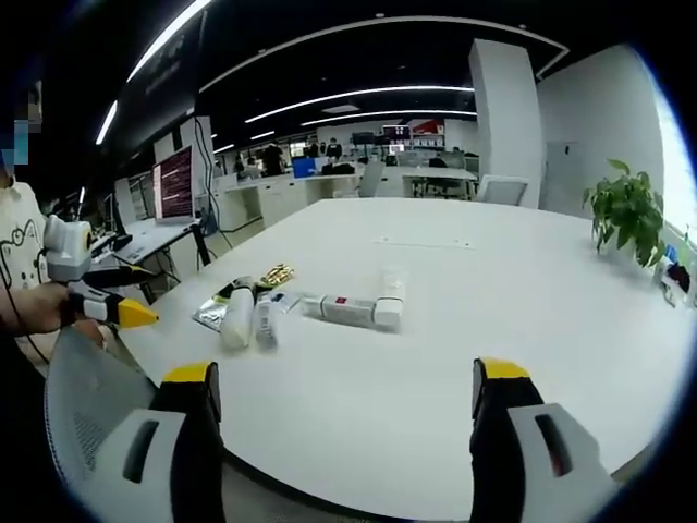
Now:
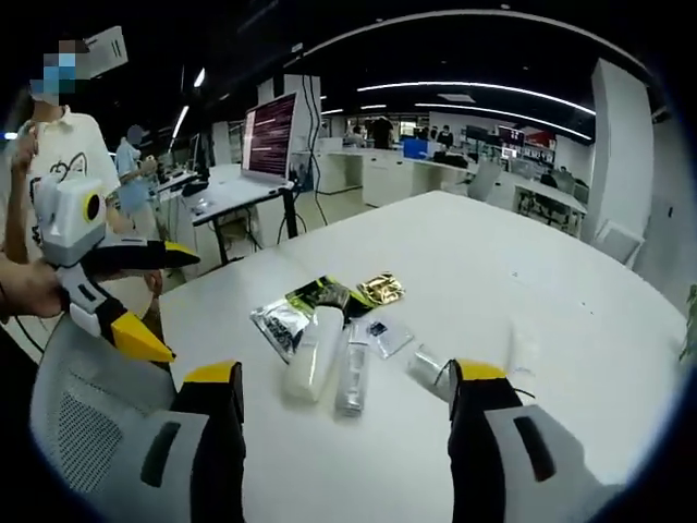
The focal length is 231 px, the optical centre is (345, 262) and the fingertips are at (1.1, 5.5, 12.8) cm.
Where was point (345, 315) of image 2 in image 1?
[254, 294]
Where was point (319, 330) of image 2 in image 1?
[236, 301]
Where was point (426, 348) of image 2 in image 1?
[310, 294]
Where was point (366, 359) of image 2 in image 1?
[270, 309]
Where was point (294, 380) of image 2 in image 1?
[228, 334]
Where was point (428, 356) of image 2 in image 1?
[312, 298]
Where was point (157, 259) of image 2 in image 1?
[126, 279]
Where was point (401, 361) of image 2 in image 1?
[298, 310]
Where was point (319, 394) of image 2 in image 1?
[247, 340]
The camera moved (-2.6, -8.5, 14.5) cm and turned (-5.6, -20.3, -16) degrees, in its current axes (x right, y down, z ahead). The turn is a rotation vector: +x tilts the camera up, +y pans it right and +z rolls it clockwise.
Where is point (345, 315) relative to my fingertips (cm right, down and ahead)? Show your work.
In image 1: (254, 294)
Lens distortion: small
Without the rotation = (254, 294) rotated by (5.6, 20.3, 16) degrees = (338, 256)
Shift in y = 256 - 315 = -59 px
Pixels from centre = 256 - 262 = -6 px
Depth = (focal length * move down - pixels from centre * move ahead) / shift = (231 * (-8.5) - (-6) * 14.5) / (-59) = (-1963.5 - (-87)) / (-59) = -1876.5 / (-59) = 31.8 cm
Right of the camera ≈ 0.1 cm
Down from the camera ≈ 7.4 cm
From the fingertips = (right, down, depth) - fingertips = (0.1, 7.4, 31.8) - (1.1, 5.5, 12.8) = (-1.0, 1.9, 19.0) cm
Between the fingers? no
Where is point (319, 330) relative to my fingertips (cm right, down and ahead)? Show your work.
In image 1: (236, 301)
Lens distortion: small
Without the rotation = (236, 301) rotated by (5.6, 20.3, 16) degrees = (322, 258)
Shift in y = 258 - 330 = -72 px
Pixels from centre = 258 - 262 = -4 px
Depth = (focal length * move down - pixels from centre * move ahead) / shift = (231 * (-8.5) - (-4) * 14.5) / (-72) = (-1963.5 - (-58)) / (-72) = -1905.5 / (-72) = 26.5 cm
Right of the camera ≈ -3.0 cm
Down from the camera ≈ 8.0 cm
From the fingertips = (right, down, depth) - fingertips = (-3.0, 8.0, 26.5) - (1.1, 5.5, 12.8) = (-4.1, 2.5, 13.7) cm
Between the fingers? no
